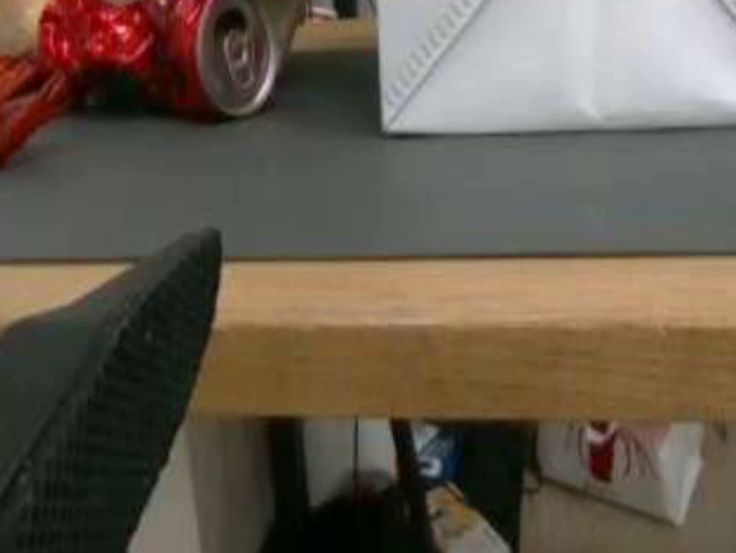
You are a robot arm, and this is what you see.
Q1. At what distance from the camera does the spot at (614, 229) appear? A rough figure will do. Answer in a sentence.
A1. The spot at (614, 229) lies at roughly 22 centimeters from the camera.

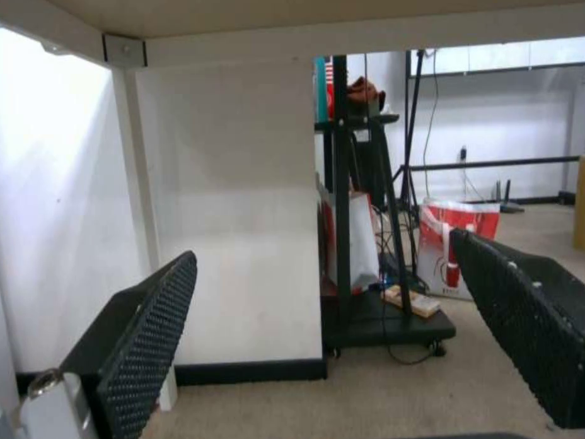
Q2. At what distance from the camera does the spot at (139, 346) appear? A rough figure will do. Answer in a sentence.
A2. The spot at (139, 346) lies at roughly 8 centimeters from the camera.

